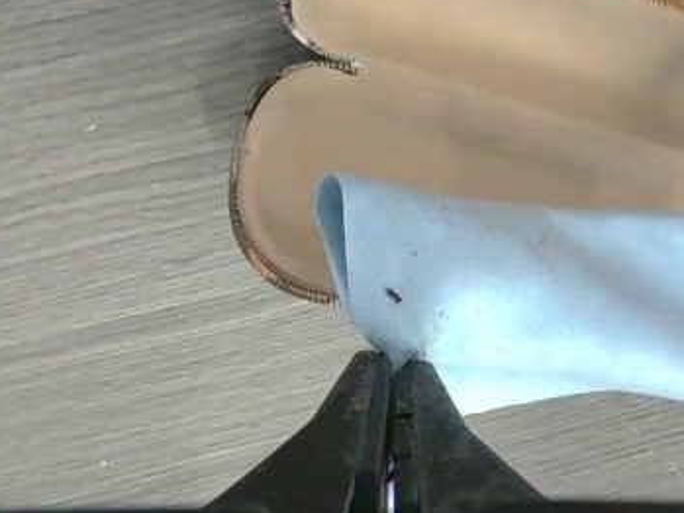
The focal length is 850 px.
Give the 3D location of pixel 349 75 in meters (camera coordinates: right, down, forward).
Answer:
(0.002, -0.046, 0.214)

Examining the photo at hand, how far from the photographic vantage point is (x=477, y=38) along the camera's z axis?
206mm

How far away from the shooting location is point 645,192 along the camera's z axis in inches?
9.50

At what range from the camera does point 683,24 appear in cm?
18.8

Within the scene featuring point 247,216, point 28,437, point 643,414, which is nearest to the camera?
point 247,216

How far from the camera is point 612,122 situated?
0.23 meters

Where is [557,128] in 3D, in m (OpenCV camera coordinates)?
(0.060, -0.035, 0.230)

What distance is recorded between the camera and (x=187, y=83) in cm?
21.8

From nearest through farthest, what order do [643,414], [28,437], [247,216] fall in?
[247,216]
[28,437]
[643,414]

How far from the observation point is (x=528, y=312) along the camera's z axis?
158 mm

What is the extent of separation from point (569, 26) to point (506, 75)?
0.073 ft

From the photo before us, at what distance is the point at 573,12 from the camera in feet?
0.64

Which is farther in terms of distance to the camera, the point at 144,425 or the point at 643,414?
the point at 643,414

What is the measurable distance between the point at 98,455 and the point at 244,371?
0.06 meters

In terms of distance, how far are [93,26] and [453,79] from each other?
3.53 inches

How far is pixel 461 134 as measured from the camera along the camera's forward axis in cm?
22.7

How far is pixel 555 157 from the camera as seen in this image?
0.23m

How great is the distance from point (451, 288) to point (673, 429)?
0.676 ft

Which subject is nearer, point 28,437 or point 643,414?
point 28,437

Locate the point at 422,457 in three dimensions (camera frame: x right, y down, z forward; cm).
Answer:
(0.9, 2.2, 9.2)

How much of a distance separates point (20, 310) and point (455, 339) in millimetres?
147

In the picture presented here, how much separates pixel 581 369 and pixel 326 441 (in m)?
0.09

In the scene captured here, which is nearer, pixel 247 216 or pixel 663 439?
pixel 247 216
